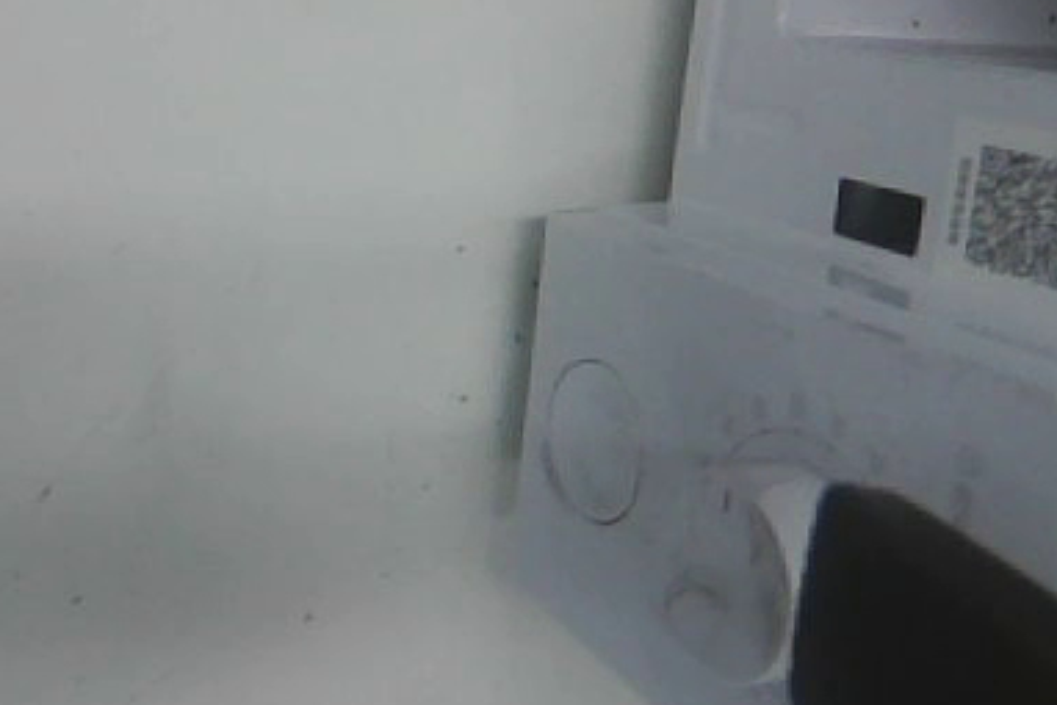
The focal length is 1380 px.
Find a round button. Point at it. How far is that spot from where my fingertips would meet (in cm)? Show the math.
Where the fingertips would meet: at (330, 587), depth ≈ 12.0 cm
Round button: at (590, 440), depth ≈ 31.8 cm
Ahead = object depth - fingertip depth = 31.8 - 12.0 = 19.8 cm
Right of the fingertips ≈ 6.0 cm
Down from the fingertips ≈ 1.8 cm
Total distance = sqrt(ahead^2 + right^2 + down^2) = sqrt(19.8^2 + 6.0^2 + 1.8^2) = 20.8 cm
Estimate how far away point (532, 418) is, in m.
0.341
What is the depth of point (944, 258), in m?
0.227
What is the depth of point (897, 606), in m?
0.104
